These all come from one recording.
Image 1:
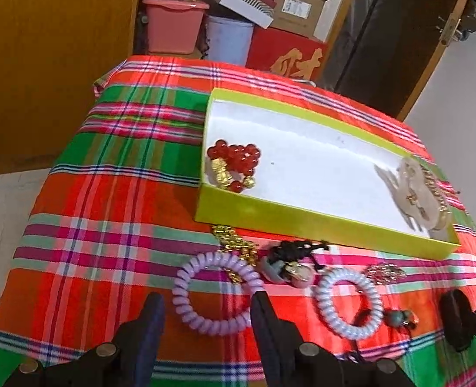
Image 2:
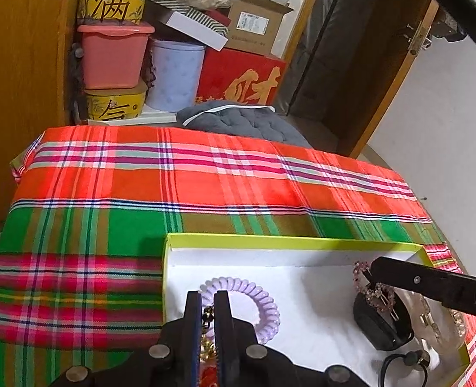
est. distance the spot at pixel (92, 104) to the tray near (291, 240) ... 74 cm
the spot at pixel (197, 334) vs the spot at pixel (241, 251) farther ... the spot at pixel (241, 251)
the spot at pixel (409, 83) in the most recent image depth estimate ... 151 cm
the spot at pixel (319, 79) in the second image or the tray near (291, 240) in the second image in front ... the tray near (291, 240) in the second image
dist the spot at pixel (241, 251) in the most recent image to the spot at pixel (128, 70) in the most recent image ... 74 cm
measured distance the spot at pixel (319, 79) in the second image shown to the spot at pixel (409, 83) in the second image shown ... 67 cm
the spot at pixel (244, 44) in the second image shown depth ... 94 cm
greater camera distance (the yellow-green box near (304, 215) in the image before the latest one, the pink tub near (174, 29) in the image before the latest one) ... the pink tub
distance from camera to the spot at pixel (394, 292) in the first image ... 19 cm
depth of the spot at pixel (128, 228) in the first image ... 16 cm
